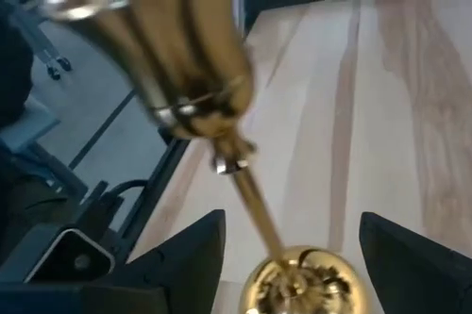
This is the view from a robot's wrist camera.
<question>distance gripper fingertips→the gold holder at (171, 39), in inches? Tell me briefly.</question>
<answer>Around 3.1 inches to the gold holder at (171, 39).</answer>
